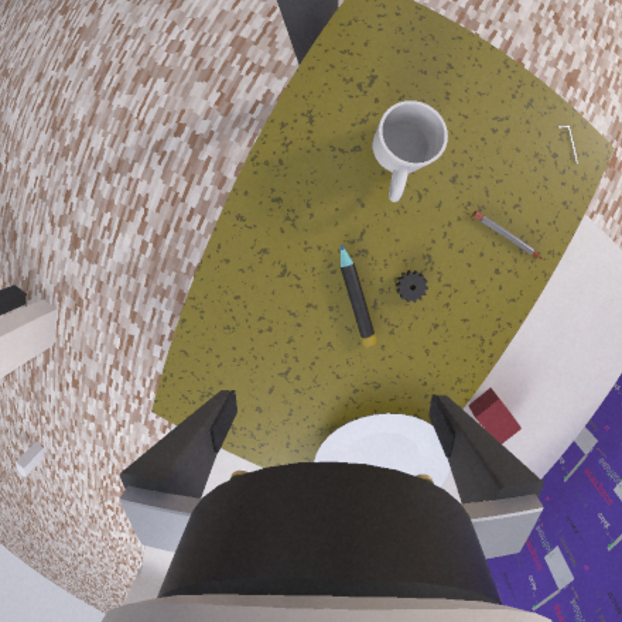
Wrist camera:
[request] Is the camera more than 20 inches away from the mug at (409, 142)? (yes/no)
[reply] no
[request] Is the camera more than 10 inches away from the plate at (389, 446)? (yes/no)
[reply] yes
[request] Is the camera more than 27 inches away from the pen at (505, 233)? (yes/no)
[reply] no
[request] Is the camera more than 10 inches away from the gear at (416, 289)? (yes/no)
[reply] yes
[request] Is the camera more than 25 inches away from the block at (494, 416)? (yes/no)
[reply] no
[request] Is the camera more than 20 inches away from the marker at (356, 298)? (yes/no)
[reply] no
